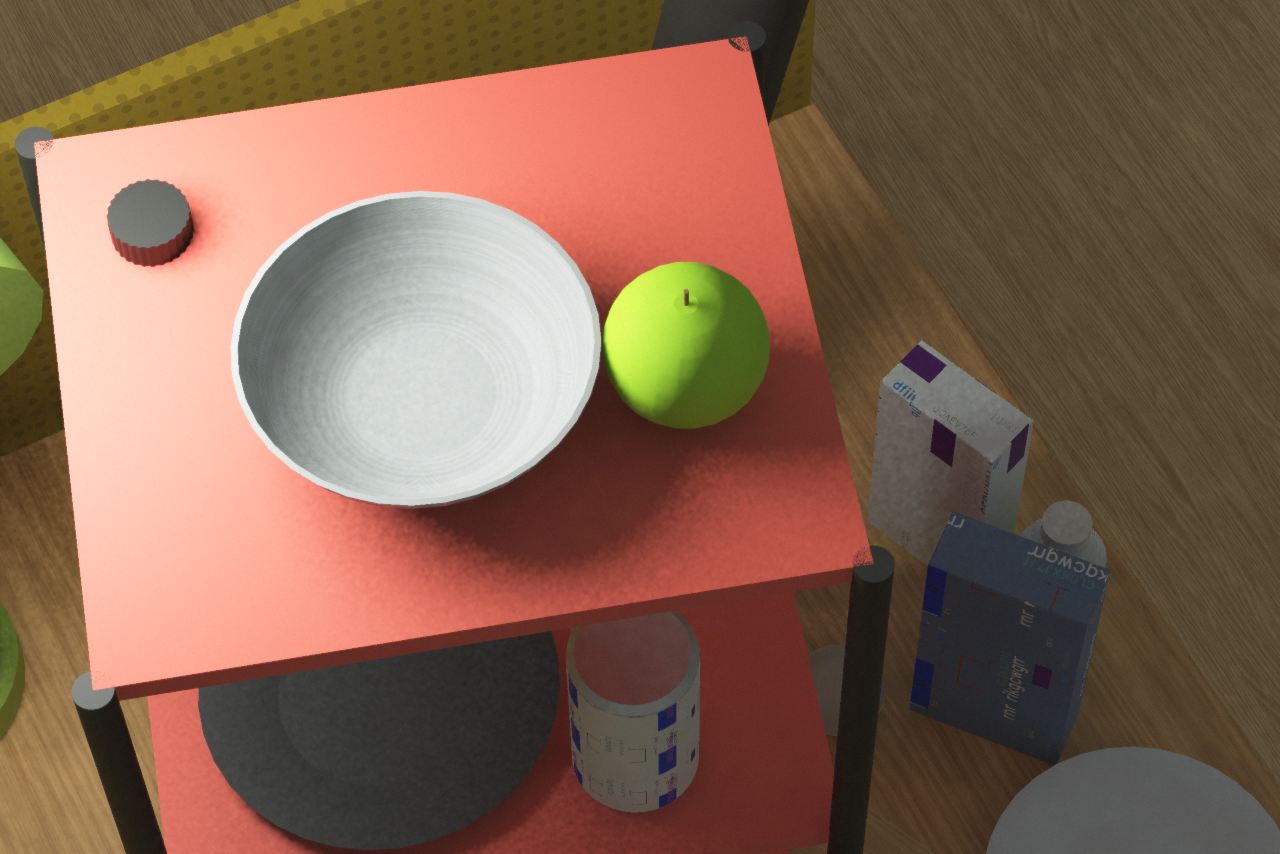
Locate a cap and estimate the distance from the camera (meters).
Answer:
[150, 222], 1.617 meters

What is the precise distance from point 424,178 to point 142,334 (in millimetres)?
155

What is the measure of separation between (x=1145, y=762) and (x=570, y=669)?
1.784 feet

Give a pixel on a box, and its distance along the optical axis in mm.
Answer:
(1006, 637), 2024 mm

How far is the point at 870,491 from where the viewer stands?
219.0cm

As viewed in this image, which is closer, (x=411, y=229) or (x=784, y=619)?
(x=411, y=229)

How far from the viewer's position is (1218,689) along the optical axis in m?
2.86

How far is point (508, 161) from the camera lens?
1653 mm

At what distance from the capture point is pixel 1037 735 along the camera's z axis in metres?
2.11

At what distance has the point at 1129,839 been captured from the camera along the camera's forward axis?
6.900 ft

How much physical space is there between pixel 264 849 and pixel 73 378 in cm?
31.3

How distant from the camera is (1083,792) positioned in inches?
83.08

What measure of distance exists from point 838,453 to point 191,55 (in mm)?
670

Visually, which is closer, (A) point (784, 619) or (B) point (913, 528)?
(A) point (784, 619)

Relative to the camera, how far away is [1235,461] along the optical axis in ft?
9.75

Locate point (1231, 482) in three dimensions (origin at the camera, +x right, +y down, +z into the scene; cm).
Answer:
(50.6, 4.7, 296.3)

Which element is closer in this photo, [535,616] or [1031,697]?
[535,616]

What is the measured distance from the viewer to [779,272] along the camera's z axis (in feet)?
5.31

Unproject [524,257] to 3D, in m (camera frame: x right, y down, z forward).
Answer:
(-0.053, -0.078, 1.586)
